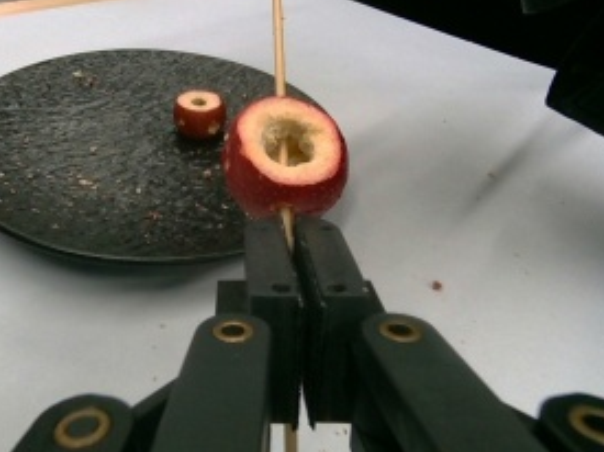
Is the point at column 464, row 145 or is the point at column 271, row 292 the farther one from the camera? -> point at column 464, row 145
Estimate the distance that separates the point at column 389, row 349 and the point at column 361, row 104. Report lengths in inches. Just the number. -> 12.7
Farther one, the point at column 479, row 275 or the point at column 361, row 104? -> point at column 361, row 104
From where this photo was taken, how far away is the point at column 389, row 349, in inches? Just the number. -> 2.7
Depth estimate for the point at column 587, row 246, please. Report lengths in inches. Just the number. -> 11.0
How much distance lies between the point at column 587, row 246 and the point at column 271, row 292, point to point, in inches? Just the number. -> 10.1
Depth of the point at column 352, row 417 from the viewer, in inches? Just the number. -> 3.1
